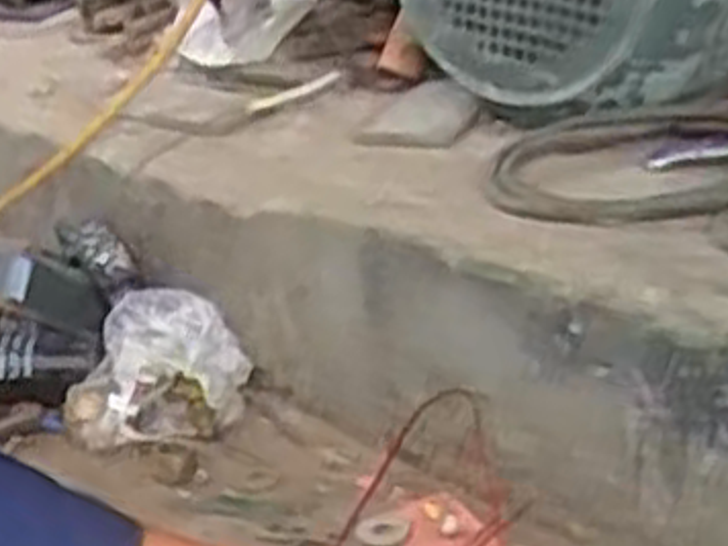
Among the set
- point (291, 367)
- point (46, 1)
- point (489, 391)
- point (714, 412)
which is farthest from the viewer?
point (46, 1)

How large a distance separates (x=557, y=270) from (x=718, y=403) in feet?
0.366

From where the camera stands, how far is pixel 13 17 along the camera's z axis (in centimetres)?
152.5

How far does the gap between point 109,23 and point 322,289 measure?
558 millimetres

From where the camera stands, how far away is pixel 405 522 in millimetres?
848

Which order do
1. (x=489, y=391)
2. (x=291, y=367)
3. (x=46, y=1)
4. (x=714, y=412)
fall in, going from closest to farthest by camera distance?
(x=714, y=412)
(x=489, y=391)
(x=291, y=367)
(x=46, y=1)

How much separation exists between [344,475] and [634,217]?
0.257m

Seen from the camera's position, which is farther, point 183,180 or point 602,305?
point 183,180

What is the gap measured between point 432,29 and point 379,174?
11.7cm

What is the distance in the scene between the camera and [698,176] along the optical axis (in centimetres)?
80.9

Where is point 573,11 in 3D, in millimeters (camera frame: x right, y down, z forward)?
(124, -157, 888)

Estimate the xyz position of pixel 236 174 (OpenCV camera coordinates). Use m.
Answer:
(-0.091, -0.070, 1.002)

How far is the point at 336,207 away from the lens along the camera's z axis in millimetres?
878

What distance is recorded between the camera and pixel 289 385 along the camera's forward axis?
966 millimetres

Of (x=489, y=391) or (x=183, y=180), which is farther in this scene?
(x=183, y=180)

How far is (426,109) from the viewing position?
3.220ft

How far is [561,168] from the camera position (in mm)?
837

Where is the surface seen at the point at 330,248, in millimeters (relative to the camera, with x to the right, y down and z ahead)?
(-22, -15, 883)

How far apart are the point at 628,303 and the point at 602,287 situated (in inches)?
0.68

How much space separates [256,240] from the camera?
94.2 cm

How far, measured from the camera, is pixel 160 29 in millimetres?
1279

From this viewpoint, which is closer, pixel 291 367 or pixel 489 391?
pixel 489 391

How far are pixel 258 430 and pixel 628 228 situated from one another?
1.040 feet
